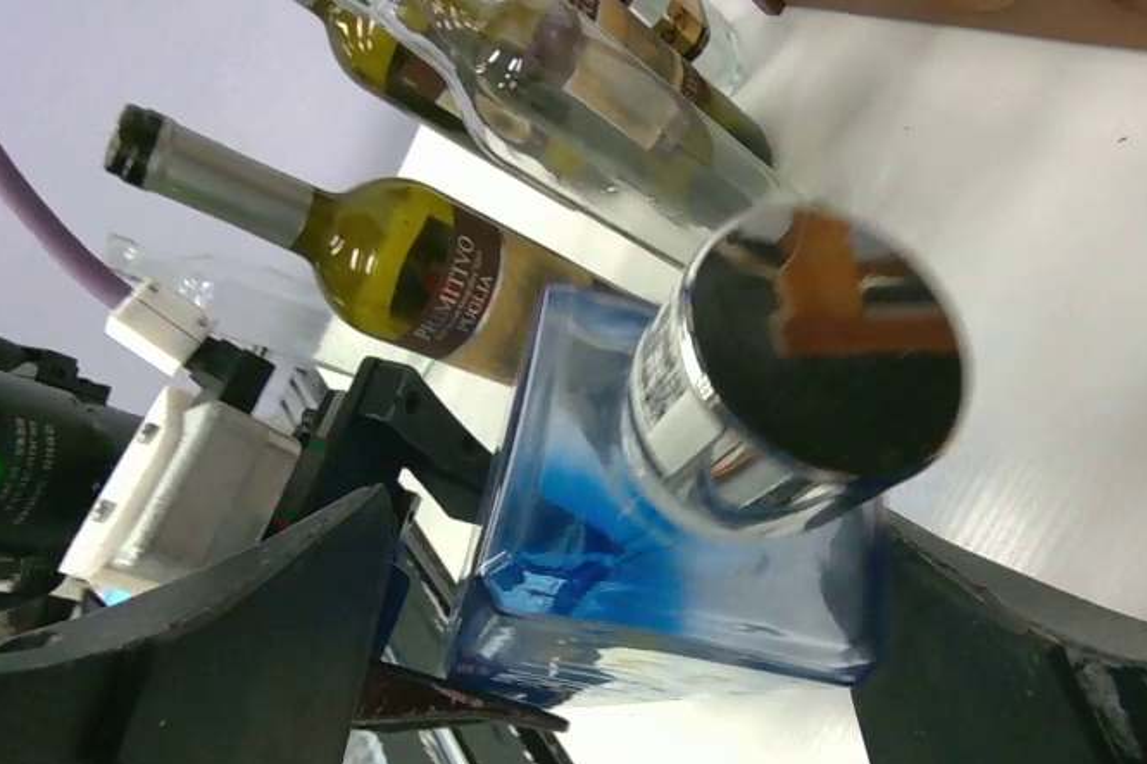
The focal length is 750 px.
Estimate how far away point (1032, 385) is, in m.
0.297
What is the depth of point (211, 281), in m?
0.563
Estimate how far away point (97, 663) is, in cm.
6.4
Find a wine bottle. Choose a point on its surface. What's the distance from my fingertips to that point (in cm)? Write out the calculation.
Where the fingertips would meet: at (602, 500), depth ≈ 15.0 cm
Wine bottle: at (433, 280), depth ≈ 32.2 cm
Forward = object depth - fingertip depth = 32.2 - 15.0 = 17.2 cm
Right of the fingertips ≈ -7.5 cm
Down from the fingertips ≈ -7.6 cm
Straight-line distance = √(forward² + right² + down²) = √(17.2² + (-7.5)² + (-7.6)²) = 20.2 cm
